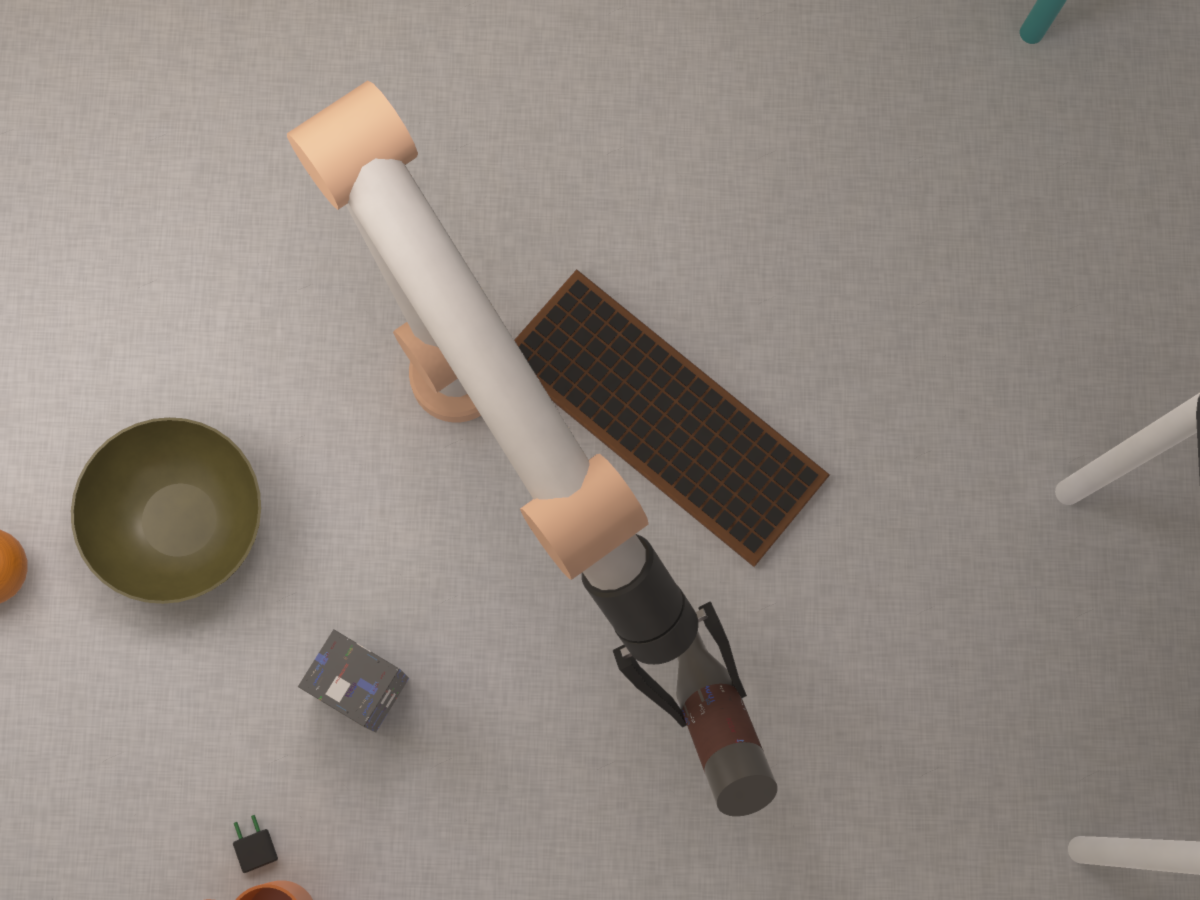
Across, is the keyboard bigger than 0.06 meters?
yep

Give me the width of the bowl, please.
roughly 0.19 meters

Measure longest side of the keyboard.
roughly 0.36 meters

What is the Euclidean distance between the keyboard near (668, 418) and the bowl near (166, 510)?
roughly 0.55 meters

